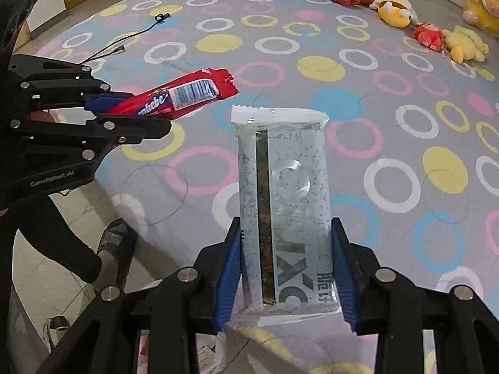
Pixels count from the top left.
Tell me the width of the silver packet at (282, 163) in the real world.
3.7 centimetres
When you look at this photo, can you tell me which of the two, the red wrapper at (193, 91) or the silver packet at (282, 163), is positioned farther away from the camera that took it?
the red wrapper
If I drew a straight line from the red wrapper at (193, 91) to the silver packet at (282, 163), how long would it be?
9.2 centimetres
